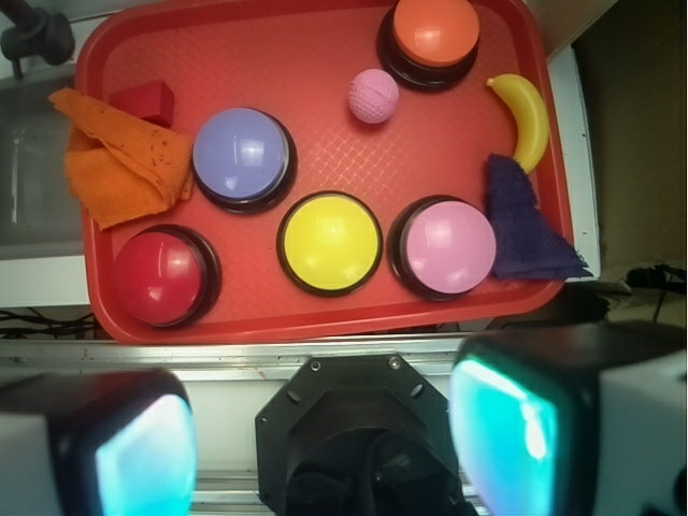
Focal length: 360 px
Say the depth of the orange button near (432, 32).

about 27.2cm

How far does the camera sit from the spot at pixel (217, 297)?

about 30.4cm

How far from the small pink dimpled ball near (373, 96) is the pink button near (450, 245)?

about 13.2cm

dist the orange button near (432, 32) to the spot at pixel (335, 220)?

about 17.0cm

Can you tell how far the small pink dimpled ball near (373, 96) is from the camera?

about 27.6cm

